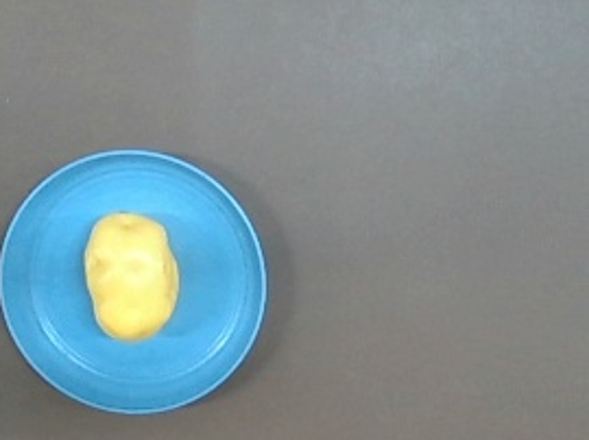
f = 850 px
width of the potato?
2.5 inches.
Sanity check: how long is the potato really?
3.5 inches.
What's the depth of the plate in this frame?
25.0 inches.
